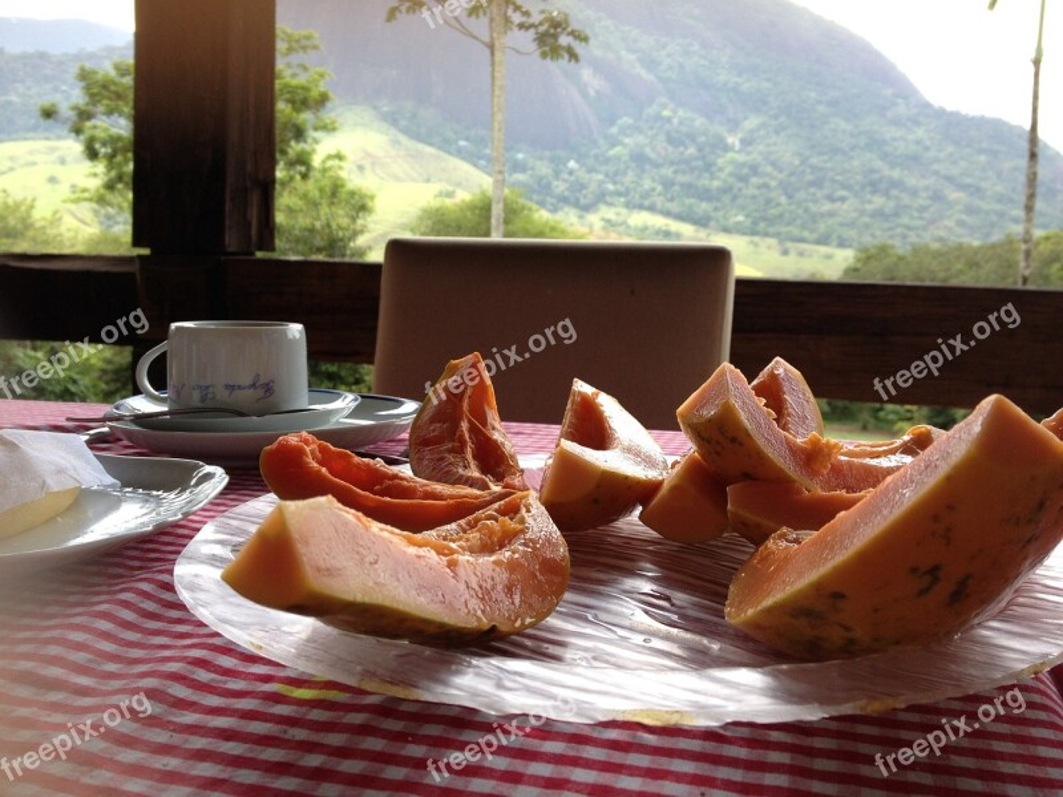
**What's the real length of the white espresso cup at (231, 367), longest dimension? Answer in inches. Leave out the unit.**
4.3

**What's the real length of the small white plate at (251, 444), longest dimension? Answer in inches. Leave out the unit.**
7.3

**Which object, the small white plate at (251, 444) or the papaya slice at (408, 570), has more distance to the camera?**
small white plate

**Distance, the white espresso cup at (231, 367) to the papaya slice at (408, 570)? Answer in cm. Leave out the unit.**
41.9

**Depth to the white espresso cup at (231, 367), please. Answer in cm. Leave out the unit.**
101.7

